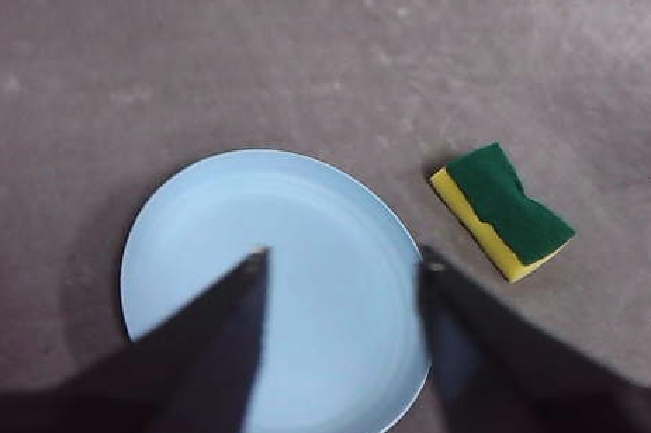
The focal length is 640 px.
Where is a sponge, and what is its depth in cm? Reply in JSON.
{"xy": [519, 234], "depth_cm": 47.9}
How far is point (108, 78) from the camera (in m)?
0.47
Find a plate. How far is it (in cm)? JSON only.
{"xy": [343, 364], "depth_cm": 39.6}
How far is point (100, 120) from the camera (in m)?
0.45
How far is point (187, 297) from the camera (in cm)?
38.6
